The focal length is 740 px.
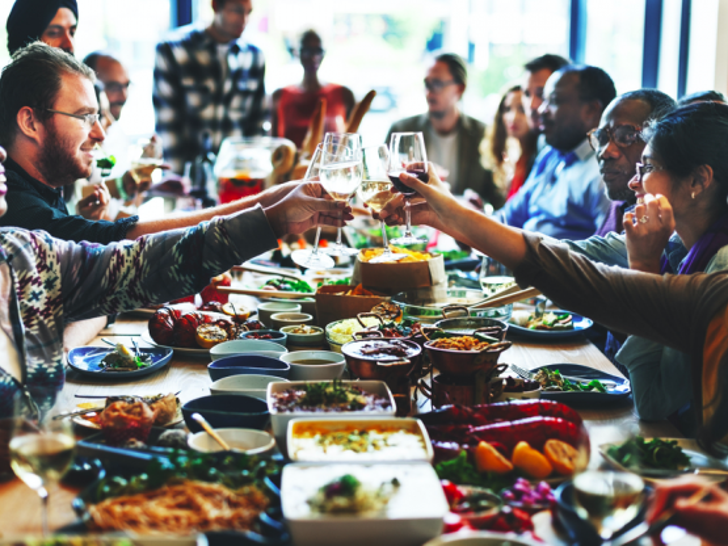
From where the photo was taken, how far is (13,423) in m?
1.03

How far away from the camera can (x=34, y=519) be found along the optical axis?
44.9 inches

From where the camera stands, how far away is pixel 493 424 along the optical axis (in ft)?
4.42

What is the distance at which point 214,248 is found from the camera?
1.90 m

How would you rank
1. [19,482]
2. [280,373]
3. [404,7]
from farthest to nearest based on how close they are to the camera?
[404,7]
[280,373]
[19,482]

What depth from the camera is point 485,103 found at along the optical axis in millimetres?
6862

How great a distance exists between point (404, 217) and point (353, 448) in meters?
1.06

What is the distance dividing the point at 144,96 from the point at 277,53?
1.25 m

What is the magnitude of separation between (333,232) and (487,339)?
231 centimetres

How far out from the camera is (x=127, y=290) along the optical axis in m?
1.93

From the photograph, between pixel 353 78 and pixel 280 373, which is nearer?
pixel 280 373

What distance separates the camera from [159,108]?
17.7ft

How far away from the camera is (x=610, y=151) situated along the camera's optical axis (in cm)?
275

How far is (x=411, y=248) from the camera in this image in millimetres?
2803

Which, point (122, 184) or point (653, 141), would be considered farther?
point (122, 184)

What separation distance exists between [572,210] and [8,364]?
3.07 m

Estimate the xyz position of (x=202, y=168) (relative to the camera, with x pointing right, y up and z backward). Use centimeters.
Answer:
(-96, 62, -435)

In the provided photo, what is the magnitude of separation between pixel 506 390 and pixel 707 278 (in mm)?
471

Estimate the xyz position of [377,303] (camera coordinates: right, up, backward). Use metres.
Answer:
(0.04, -0.09, -2.22)

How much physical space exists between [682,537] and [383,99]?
622 centimetres

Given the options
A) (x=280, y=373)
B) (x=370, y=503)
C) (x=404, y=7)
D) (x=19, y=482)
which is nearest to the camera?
(x=370, y=503)

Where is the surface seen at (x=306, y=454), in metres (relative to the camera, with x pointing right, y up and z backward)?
(-0.09, -0.29, -1.18)
